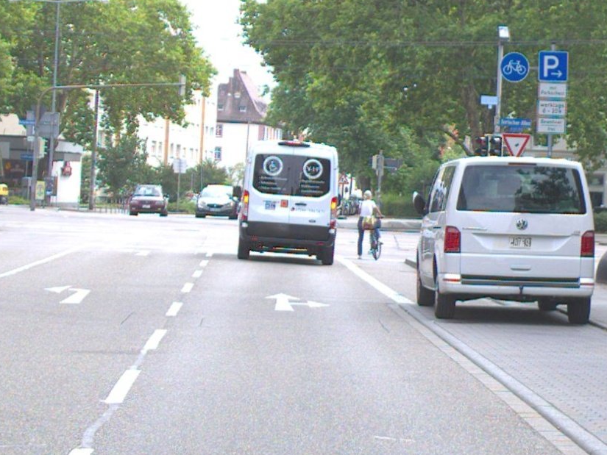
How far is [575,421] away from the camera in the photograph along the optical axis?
16.5 m

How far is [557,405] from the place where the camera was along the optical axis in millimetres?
17654

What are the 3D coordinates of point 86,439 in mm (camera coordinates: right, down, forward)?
(-1254, 1221, 14567)

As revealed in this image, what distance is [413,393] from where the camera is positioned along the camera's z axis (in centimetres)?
1850

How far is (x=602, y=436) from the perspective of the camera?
1542cm

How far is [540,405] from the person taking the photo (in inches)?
696

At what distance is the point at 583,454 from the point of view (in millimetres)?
14482

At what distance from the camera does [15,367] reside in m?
19.9

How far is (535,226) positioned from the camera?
29.5 m

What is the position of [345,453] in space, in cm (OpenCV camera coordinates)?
(24, 126, 1415)

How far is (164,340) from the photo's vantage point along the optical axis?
23616mm

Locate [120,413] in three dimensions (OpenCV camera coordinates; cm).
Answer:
(-117, 118, 1610)
